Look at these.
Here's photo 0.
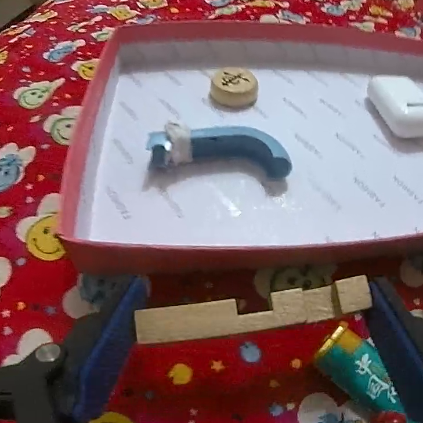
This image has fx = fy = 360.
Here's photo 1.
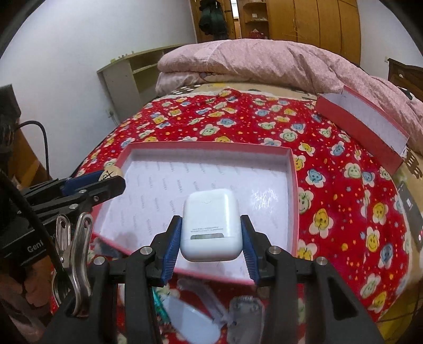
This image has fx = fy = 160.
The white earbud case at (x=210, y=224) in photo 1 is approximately 4.1cm in width.
